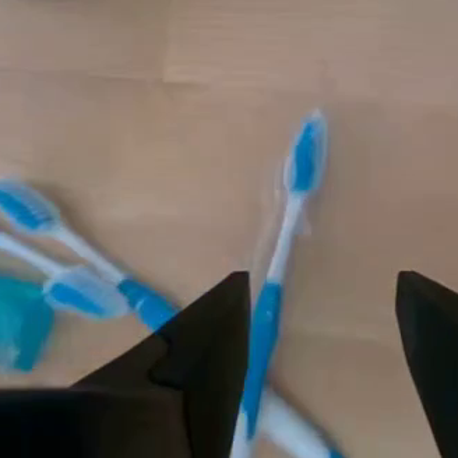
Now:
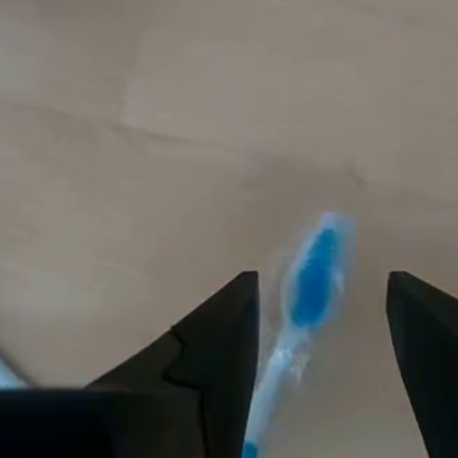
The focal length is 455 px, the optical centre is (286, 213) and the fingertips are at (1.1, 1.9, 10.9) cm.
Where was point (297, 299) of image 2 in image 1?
[294, 173]
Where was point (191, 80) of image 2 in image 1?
[210, 40]
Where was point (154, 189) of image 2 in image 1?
[193, 122]
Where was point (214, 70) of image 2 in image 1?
[225, 30]
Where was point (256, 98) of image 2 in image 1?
[257, 44]
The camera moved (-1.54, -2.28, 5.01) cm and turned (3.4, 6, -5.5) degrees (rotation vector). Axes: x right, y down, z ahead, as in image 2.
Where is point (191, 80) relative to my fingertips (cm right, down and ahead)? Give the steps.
Same point in image 1: (210, 40)
Lens distortion: small
Corrected for the turn = (210, 40) rotated by (-3.4, -6, 5.5) degrees = (178, 58)
Shift in y = 58 - 80 = -22 px
Pixels from centre = 58 - 213 = -155 px
Depth = (focal length × move down - pixels from centre × move ahead) / shift = (455 × (-2.28) - (-155) × 5.01) / (-22) = (-1037.4 - (-776.55)) / (-22) = -260.85 / (-22) = 11.9 cm
Right of the camera = (x - centre x) × depth / focal length = (191 - 286) × 11.9 / 455 = -2.5 cm
Down from the camera = (y - centre y) × depth / focal length = (80 - 213) × 11.9 / 455 = -3.5 cm
From the fingertips = (right, down, depth) - fingertips = (-2.5, -3.5, 11.9) - (1.1, 1.9, 10.9) = (-3.6, -5.4, 1.0) cm
Would closing now pinch that exact spot? no
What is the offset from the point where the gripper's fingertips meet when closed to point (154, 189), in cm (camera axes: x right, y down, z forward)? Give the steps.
Same point in image 1: (193, 122)
Lens distortion: small
Corrected for the turn = (193, 122) rotated by (-3.4, -6, 5.5) degrees = (152, 137)
Shift in y = 137 - 189 = -52 px
Pixels from centre = 137 - 213 = -76 px
Depth = (focal length × move down - pixels from centre × move ahead) / shift = (455 × (-2.28) - (-76) × 5.01) / (-52) = (-1037.4 - (-380.76)) / (-52) = -656.64 / (-52) = 12.6 cm
Right of the camera = (x - centre x) × depth / focal length = (154 - 286) × 12.6 / 455 = -3.7 cm
Down from the camera = (y - centre y) × depth / focal length = (189 - 213) × 12.6 / 455 = -0.7 cm
From the fingertips = (right, down, depth) - fingertips = (-3.7, -0.7, 12.6) - (1.1, 1.9, 10.9) = (-4.8, -2.6, 1.7) cm
Would closing now pinch that exact spot? no
